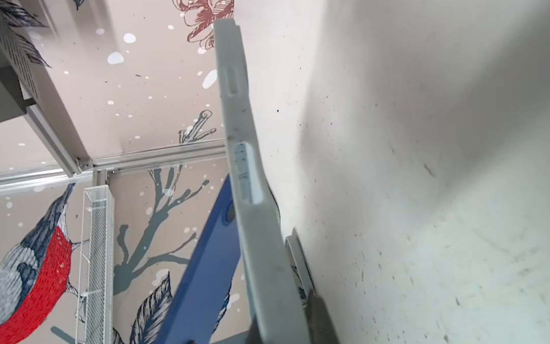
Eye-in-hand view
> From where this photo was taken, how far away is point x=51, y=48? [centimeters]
64.5 centimeters
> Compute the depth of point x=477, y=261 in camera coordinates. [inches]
6.0 inches
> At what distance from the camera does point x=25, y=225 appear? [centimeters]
90.5 centimeters
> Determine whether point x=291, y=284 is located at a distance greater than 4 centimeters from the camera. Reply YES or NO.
YES
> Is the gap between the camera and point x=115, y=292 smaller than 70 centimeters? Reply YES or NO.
NO
